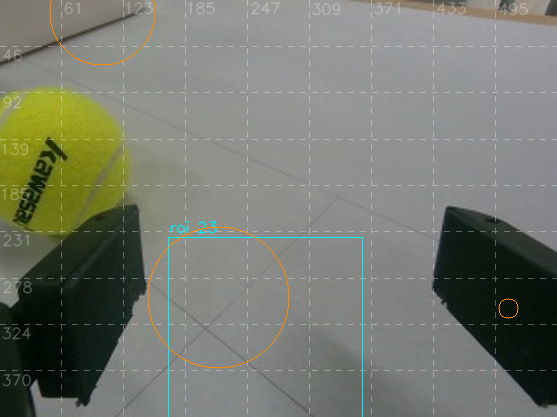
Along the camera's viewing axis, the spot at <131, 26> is 16.3 in out.
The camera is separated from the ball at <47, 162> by 5.6 in.
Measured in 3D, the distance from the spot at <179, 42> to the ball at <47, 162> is 10.7 in.
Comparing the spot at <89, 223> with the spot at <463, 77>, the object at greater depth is the spot at <463, 77>.
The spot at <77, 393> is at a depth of 2.6 in.
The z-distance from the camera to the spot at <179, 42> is 14.6 in.
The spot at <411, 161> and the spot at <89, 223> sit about 6.9 in from each other.
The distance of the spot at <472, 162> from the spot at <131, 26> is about 15.1 in.
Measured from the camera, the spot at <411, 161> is 8.4 in away.
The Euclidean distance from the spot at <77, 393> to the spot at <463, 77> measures 12.1 in.
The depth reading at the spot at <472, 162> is 8.3 in.
